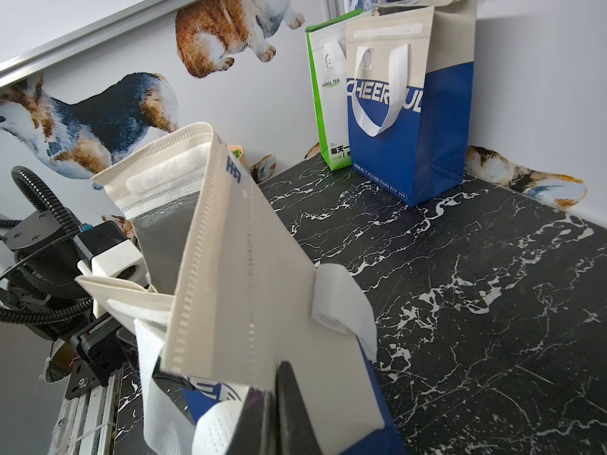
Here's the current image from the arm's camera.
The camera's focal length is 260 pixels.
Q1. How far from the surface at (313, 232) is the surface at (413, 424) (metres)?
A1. roughly 0.432 metres

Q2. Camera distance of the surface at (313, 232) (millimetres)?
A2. 507 millimetres, roughly.

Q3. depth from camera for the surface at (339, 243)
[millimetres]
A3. Looks like 467 millimetres.

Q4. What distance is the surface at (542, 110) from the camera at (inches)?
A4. It's 15.9 inches away.

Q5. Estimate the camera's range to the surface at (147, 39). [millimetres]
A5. That's 511 millimetres.

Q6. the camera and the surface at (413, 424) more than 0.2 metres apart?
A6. no

